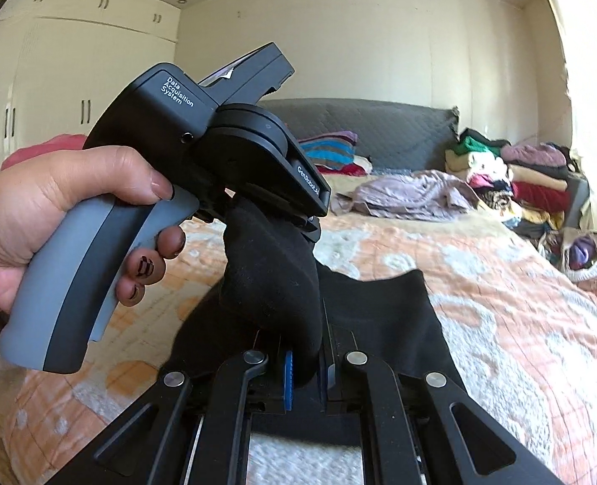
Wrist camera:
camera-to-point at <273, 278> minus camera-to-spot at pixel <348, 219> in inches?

-23.2

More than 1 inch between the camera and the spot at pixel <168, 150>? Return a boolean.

true

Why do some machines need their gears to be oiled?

Oil reduces friction between the gears, so they run smoothly and wear out more slowly.

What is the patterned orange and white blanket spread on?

On the bed

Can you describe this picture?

In a bedroom, a hand holds a black and grey device while black gripper jaws hold up a piece of black fabric over a patterned bed cover.

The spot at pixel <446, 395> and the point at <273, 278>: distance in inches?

2.8

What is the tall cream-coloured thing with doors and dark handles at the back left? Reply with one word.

Wardrobe

